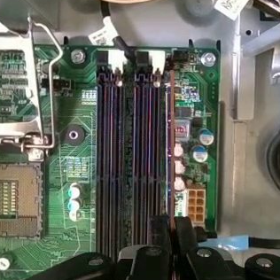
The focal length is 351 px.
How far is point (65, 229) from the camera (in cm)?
19.6
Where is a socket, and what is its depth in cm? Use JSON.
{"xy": [5, 208], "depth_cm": 19.5}
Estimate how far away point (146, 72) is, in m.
0.18
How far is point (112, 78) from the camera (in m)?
0.19
